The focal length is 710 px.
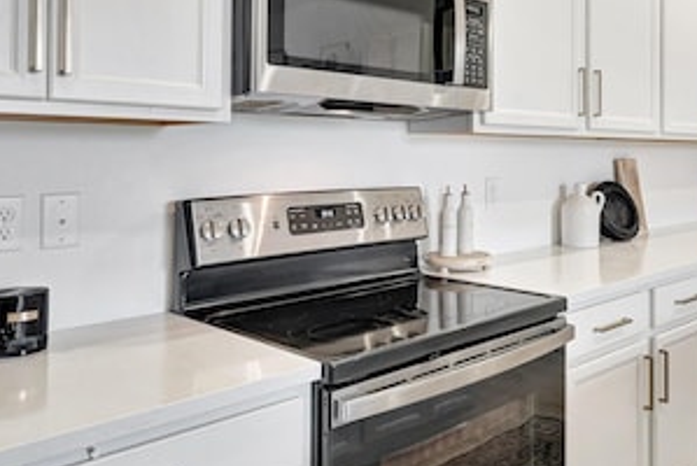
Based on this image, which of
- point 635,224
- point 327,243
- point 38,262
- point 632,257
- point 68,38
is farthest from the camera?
point 635,224

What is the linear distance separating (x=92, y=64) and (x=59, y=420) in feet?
2.12

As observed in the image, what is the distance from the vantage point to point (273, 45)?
1.59 metres

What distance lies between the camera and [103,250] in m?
1.78

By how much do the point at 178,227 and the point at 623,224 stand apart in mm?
1926

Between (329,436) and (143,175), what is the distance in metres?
0.79

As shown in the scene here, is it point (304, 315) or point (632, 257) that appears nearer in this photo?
point (304, 315)

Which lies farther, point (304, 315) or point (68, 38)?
point (304, 315)

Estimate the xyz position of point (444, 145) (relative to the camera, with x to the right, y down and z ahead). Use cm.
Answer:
(33, -30, 239)

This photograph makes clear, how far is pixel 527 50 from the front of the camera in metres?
2.19

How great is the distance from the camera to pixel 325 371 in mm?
1406

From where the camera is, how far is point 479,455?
5.54ft

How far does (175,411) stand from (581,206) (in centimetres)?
192

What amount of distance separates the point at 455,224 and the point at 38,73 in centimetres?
134

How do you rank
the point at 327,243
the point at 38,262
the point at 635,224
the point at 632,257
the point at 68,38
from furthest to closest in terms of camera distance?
the point at 635,224 → the point at 632,257 → the point at 327,243 → the point at 38,262 → the point at 68,38

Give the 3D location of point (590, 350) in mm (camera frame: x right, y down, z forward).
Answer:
(693, 338, 1989)

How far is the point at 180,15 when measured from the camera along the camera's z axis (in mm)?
1543

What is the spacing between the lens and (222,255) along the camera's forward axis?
1.86 metres

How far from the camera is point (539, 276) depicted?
2.17 metres

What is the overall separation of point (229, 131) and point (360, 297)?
552 mm

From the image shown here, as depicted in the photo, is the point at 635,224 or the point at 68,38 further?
the point at 635,224

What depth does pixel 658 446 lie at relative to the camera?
7.41ft

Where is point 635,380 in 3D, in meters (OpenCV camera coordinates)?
(0.89, 0.46, 2.15)
